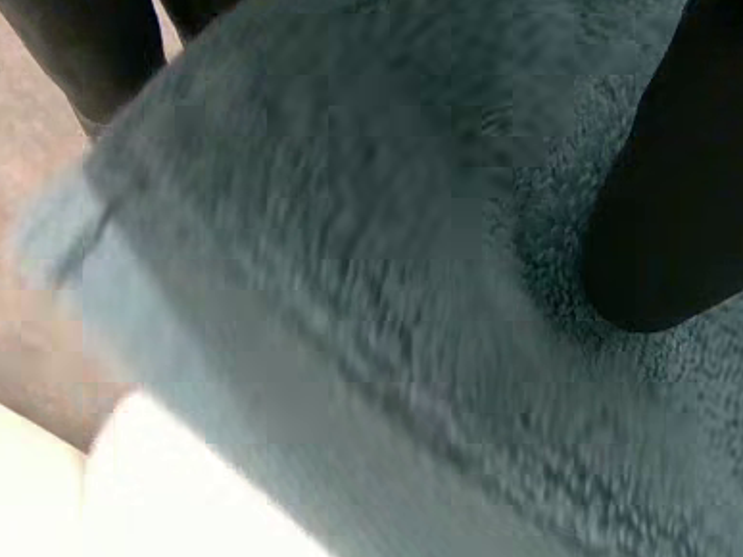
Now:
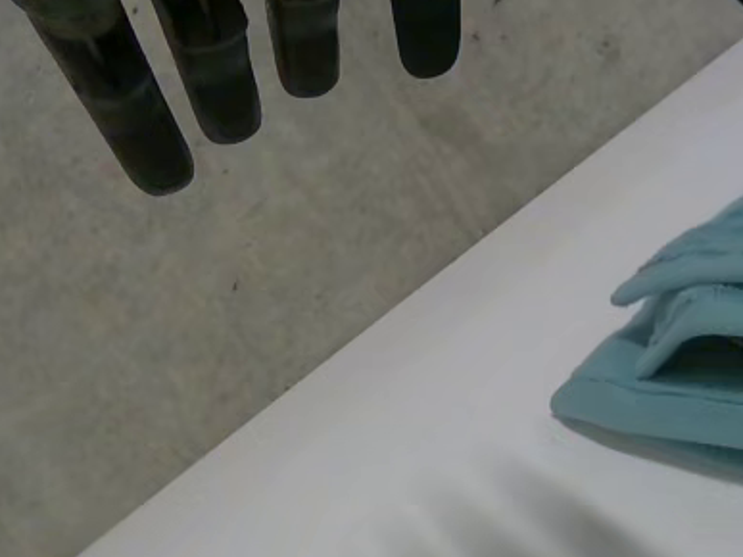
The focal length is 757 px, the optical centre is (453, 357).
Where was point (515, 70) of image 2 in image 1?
out of view
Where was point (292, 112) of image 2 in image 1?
out of view
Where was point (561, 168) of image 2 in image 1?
out of view
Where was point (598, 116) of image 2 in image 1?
out of view
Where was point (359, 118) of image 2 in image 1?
out of view
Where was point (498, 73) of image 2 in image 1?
out of view
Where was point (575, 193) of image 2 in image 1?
out of view
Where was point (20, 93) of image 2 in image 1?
out of view
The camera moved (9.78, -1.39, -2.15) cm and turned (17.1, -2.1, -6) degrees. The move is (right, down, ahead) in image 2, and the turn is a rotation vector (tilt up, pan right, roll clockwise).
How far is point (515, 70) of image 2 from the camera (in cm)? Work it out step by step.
Match in image 1: out of view, so can't triangulate
Estimated depth ≈ 69.7 cm
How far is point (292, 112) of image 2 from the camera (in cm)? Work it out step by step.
Match in image 1: out of view, so can't triangulate
Estimated depth ≈ 63.6 cm
